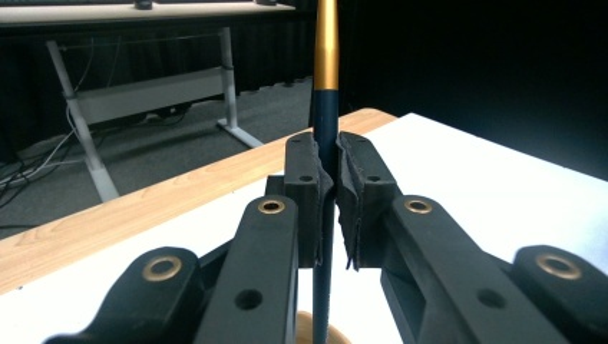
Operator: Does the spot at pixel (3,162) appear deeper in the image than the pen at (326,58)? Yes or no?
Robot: yes
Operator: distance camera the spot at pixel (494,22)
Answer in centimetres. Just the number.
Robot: 75.7
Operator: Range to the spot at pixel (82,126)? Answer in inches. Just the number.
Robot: 53.4
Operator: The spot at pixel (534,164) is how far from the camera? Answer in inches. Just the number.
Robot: 18.3
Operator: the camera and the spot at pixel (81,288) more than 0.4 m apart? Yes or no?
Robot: no
